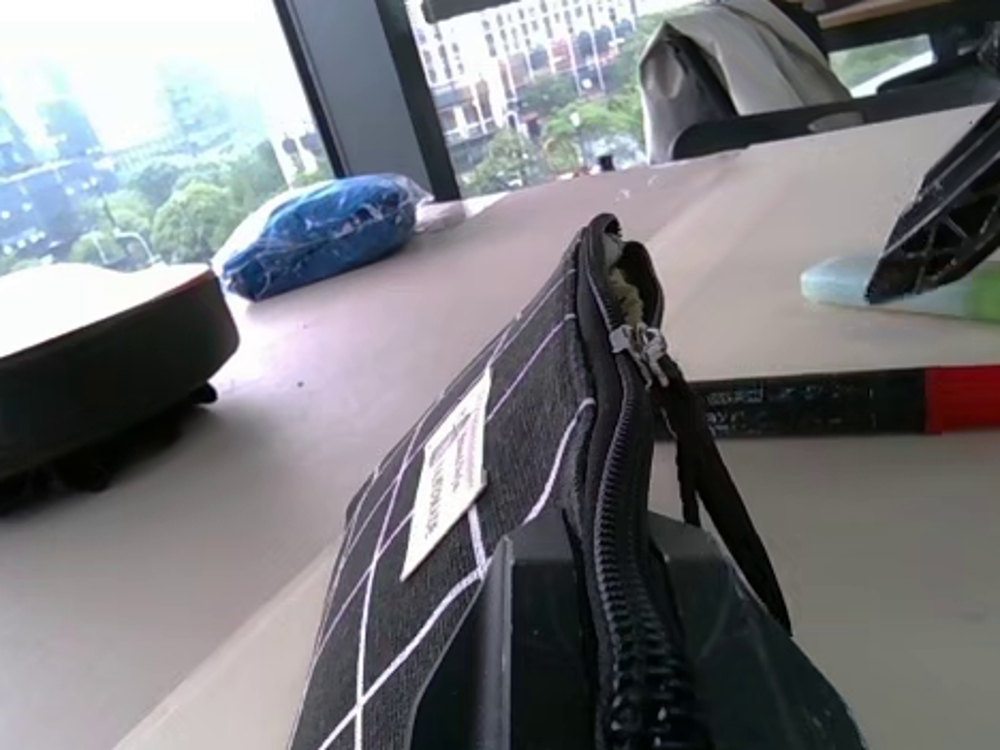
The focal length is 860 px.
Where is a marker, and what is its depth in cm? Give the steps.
Position in the image: (962, 398)
Edge pixels: (874, 372), (877, 432)
Apparent size = √((877 - 874)² + (432 - 372)²) = 60 px
Actual size ≈ 1.6 cm
Depth = focal length · actual size / apparent size = 860 · 1.6 / 60 = 22.9 cm
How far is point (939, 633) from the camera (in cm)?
17.1
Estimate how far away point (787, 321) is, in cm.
32.0
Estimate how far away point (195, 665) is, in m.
0.233
